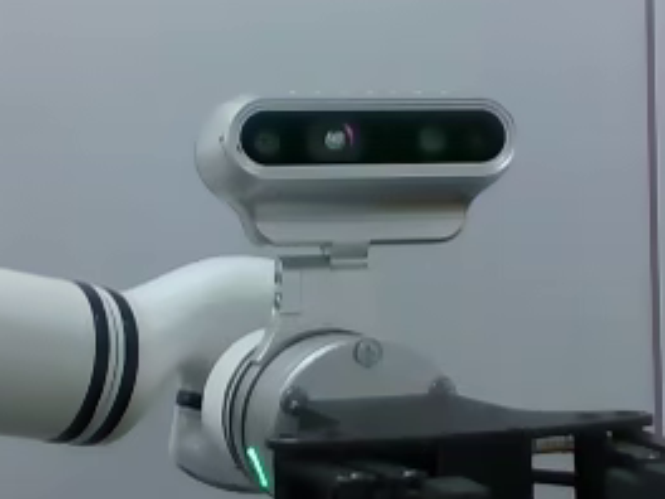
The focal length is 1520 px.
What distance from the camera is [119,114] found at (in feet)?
2.347

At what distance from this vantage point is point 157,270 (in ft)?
2.353

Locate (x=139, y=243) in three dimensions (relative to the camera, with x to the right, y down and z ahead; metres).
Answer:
(-0.091, -0.003, 0.720)

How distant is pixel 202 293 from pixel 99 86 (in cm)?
23.4

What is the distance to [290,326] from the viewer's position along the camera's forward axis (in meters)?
0.481

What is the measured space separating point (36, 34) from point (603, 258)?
28.5 centimetres

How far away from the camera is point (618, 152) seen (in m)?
0.717

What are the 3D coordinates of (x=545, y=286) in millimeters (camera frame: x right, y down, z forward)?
(101, 17, 721)

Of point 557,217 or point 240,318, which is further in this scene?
point 557,217

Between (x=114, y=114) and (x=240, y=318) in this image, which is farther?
(x=114, y=114)

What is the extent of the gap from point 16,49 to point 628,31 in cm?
28.4

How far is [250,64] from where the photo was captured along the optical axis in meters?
0.714

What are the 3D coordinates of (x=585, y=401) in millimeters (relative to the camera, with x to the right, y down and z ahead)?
(120, 73, 722)

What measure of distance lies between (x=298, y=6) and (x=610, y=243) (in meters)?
0.184

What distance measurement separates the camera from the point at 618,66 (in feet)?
2.347

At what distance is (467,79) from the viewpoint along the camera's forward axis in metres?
0.716

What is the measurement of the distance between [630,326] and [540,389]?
52 mm

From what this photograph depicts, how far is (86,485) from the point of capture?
72.7cm

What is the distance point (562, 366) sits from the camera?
72.2 cm

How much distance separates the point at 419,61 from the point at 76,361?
0.989 feet
